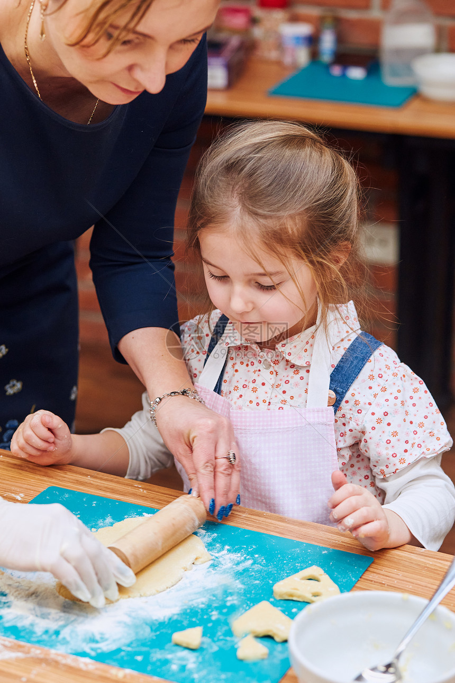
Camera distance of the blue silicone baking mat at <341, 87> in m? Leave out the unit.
2.8

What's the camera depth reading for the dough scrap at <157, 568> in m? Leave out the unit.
1.4

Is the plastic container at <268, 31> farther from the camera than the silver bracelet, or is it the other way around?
plastic container

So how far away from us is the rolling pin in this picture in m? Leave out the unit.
1.4

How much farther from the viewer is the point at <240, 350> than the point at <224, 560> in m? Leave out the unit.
0.3

